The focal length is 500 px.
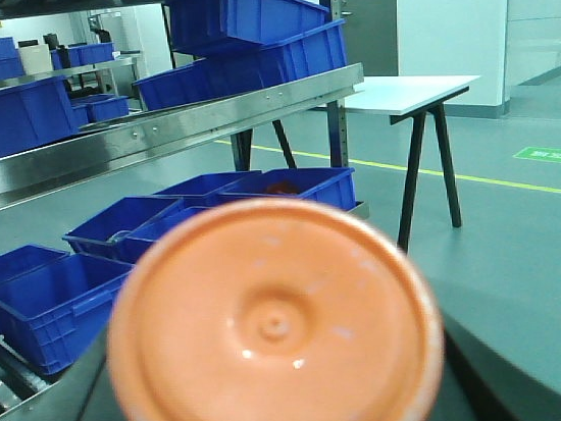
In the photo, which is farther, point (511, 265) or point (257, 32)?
point (511, 265)

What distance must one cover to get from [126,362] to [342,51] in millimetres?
1744

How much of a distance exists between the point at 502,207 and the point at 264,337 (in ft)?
8.640

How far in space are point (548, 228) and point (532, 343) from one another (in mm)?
827

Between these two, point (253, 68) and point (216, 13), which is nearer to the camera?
point (216, 13)

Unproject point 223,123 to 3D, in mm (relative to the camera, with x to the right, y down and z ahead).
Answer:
(-156, -240, 1369)

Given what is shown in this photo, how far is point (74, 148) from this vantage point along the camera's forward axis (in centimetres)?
94.0

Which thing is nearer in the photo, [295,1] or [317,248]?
[317,248]

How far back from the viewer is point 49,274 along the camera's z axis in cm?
153.7

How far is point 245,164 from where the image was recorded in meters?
2.437

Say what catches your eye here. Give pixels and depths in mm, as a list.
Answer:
- sloped shelf levels [156, 136]: 990 mm
- orange capacitor [275, 327]: 80 mm

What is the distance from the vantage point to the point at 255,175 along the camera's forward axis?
2.136 m

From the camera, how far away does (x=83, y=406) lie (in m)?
0.080

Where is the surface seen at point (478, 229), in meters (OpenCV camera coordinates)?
(0.901, 0.087, 2.307)

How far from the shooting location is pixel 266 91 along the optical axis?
147.7 centimetres

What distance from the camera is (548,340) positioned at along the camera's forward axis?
157.3 centimetres

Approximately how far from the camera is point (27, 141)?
101.4 cm

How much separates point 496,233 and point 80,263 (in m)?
1.722
